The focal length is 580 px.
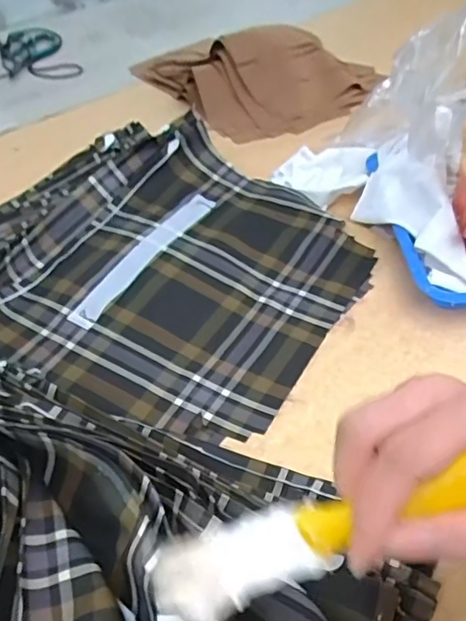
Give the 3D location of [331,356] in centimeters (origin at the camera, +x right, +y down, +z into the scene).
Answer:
(8.7, 4.0, 50.2)

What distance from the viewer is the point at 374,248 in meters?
0.60

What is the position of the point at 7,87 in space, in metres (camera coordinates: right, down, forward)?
(-0.346, -0.339, 0.959)

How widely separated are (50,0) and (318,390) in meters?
2.06

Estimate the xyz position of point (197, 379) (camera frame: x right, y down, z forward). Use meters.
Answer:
(-0.029, 0.059, 0.484)

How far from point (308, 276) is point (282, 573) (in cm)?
38.0

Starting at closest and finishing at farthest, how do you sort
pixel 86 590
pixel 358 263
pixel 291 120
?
pixel 86 590, pixel 358 263, pixel 291 120

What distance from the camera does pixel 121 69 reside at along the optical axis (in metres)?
1.00

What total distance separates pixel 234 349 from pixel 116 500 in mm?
210

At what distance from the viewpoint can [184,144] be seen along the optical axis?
0.66 meters

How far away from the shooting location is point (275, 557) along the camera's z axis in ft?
0.73

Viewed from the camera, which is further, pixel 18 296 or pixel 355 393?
pixel 18 296

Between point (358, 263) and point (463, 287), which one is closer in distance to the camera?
point (463, 287)

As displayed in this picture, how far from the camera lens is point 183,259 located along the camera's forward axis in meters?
0.57

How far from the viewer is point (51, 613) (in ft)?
0.99

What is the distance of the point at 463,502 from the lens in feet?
0.68

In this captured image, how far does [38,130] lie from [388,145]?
471 mm

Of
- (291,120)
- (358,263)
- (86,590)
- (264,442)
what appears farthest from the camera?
(291,120)

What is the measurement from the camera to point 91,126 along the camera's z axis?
0.84m

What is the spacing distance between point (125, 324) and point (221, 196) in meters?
0.20

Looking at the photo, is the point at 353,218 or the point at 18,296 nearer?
the point at 18,296

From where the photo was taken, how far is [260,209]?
0.64m

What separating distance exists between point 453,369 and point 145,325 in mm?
271
